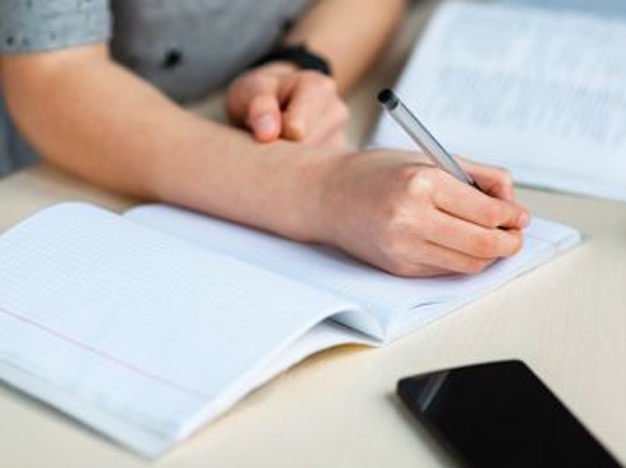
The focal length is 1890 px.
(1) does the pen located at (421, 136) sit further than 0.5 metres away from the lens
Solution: Yes
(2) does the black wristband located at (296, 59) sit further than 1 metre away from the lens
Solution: Yes
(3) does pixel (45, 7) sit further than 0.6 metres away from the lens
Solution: Yes
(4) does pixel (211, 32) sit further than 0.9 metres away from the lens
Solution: Yes
